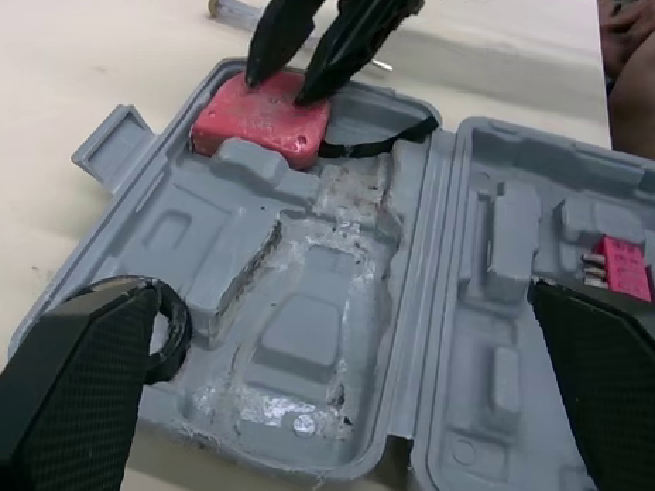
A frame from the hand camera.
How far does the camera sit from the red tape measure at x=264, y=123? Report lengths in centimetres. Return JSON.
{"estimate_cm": 25.8}
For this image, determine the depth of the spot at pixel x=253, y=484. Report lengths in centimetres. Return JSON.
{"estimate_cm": 16.5}
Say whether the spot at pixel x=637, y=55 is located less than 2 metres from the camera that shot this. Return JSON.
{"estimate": true}
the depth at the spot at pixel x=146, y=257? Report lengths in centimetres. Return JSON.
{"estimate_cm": 20.6}
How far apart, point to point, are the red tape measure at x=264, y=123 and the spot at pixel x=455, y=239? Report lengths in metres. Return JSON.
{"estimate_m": 0.102}
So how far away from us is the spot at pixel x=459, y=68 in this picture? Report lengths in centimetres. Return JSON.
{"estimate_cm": 36.1}
